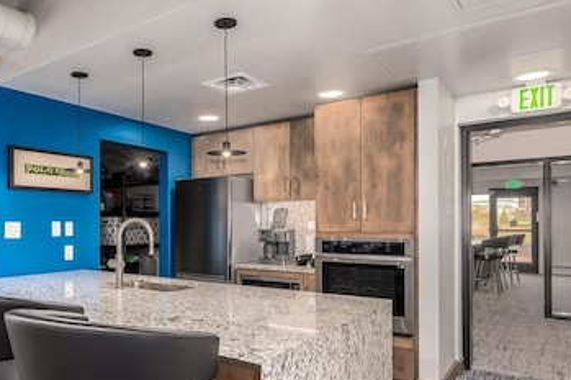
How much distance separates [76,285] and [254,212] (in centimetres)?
248

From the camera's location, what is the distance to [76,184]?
3554 mm

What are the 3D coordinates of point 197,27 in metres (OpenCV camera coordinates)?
(-0.47, -0.83, 2.39)

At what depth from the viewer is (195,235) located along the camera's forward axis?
460 cm

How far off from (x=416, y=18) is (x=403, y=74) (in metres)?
0.95

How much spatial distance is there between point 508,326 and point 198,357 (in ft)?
18.4

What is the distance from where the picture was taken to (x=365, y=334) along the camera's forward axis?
192cm

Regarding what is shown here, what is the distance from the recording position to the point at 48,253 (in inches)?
130

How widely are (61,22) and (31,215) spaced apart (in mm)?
1452

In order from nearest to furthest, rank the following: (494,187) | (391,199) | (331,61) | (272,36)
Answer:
(272,36) → (331,61) → (391,199) → (494,187)

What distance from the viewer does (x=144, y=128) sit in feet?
14.8

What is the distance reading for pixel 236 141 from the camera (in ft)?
16.0

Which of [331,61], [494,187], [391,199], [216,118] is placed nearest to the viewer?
[331,61]

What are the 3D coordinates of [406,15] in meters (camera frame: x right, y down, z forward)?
(0.55, -0.83, 2.46)

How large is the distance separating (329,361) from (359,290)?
7.14 feet

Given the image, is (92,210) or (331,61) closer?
(331,61)

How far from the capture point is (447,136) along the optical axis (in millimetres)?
3880

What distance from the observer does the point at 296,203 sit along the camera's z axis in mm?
4989

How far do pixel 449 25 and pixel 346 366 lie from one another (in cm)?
182

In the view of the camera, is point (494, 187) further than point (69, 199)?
Yes

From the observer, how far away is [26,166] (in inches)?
124

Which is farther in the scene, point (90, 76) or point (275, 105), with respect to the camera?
point (275, 105)

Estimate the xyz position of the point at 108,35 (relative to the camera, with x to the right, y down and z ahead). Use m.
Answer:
(-0.97, -0.84, 2.42)
